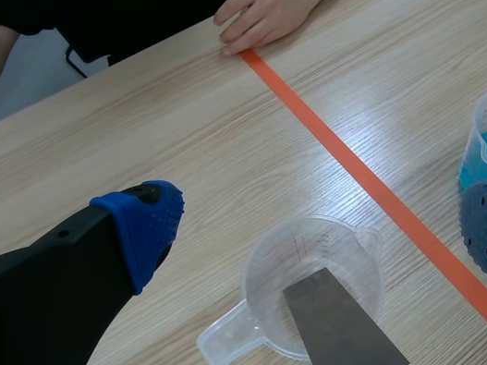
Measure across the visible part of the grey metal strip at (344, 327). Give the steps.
Actual size ≈ 4.2 cm
Endpoints: (306, 349), (367, 315)
Size in pixels = √((367 - 306)² + (349 - 315)²) = 70 px
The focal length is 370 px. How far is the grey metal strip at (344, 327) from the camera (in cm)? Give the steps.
Depth = focal length × actual size / size in pixels = 370 × 4.2 / 70 = 22.2 cm
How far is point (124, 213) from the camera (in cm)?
8.6
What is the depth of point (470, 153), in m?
0.31
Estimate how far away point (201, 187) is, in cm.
39.0
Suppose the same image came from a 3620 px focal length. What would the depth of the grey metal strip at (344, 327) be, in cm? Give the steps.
Depth = focal length × actual size / size in pixels = 3620 × 4.2 / 70 = 217.2 cm
